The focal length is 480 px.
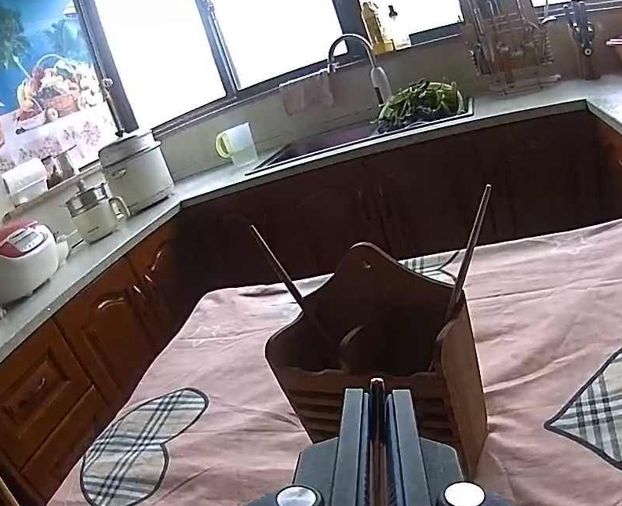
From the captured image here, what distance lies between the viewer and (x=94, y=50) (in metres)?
2.356

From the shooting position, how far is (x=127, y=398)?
135.9 centimetres

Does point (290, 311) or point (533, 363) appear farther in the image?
point (290, 311)

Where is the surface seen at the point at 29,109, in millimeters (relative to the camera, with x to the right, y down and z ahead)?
(-1330, -674, 1913)

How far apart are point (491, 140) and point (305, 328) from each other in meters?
1.137

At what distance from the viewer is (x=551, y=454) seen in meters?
0.326

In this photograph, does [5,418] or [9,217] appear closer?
[5,418]

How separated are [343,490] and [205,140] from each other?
92.12 inches

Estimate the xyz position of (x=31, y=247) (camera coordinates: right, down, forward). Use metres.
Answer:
(-0.863, -0.027, 1.309)

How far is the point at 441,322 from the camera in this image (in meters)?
0.348

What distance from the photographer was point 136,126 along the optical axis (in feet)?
8.356

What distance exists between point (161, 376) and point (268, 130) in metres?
1.631

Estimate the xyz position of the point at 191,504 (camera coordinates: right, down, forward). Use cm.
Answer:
(-12.3, 24.2, 41.7)

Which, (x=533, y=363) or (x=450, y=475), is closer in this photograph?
(x=450, y=475)

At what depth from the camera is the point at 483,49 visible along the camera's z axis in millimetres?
1536

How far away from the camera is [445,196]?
57.19 inches

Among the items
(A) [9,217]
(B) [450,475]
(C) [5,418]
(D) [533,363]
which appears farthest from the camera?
(A) [9,217]

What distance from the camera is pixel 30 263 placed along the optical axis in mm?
1294

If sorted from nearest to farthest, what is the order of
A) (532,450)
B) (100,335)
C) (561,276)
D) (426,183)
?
(532,450), (561,276), (100,335), (426,183)

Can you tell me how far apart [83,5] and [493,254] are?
8.681ft

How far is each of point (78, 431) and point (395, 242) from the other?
3.757ft

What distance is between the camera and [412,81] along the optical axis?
1830mm

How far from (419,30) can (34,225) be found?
167.6 cm
